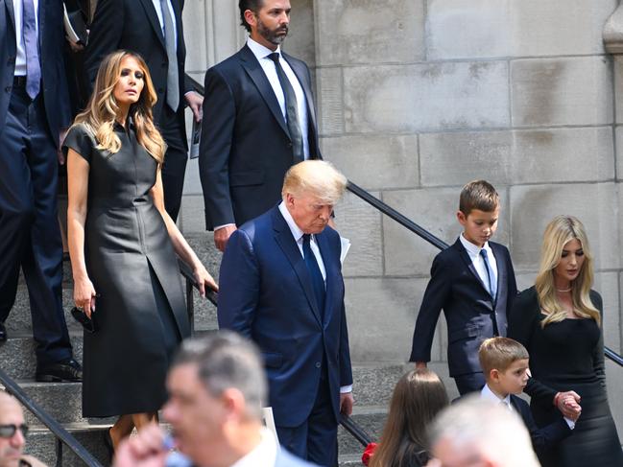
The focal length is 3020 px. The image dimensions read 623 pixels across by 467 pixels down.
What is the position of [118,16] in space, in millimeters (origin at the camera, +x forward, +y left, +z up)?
(15609, 998, 1123)

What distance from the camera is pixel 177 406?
659 cm

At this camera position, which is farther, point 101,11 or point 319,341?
point 101,11

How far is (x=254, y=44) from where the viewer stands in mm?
14586

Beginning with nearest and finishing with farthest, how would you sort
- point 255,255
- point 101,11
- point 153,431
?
point 153,431
point 255,255
point 101,11

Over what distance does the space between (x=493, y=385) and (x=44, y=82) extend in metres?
3.08

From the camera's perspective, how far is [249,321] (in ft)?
40.4

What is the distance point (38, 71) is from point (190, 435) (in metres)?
8.77

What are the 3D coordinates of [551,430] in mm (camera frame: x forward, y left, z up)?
(13922, -1108, -908)

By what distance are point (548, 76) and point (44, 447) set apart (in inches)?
222

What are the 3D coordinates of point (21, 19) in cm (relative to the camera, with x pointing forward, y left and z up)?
(1517, 146, 108)

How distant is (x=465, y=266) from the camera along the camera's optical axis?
48.2 ft

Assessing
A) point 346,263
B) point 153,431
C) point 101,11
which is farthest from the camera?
point 346,263

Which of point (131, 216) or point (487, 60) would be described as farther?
point (487, 60)

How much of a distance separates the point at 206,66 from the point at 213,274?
1601 mm

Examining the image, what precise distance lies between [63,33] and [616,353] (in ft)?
13.7

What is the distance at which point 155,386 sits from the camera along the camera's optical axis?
13.4 metres

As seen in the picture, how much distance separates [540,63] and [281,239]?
248 inches

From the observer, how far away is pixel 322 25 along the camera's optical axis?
61.0 feet

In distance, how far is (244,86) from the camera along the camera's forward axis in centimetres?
1441

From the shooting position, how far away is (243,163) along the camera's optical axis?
14477 millimetres

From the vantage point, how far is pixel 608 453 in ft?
46.8

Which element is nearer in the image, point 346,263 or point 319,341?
point 319,341
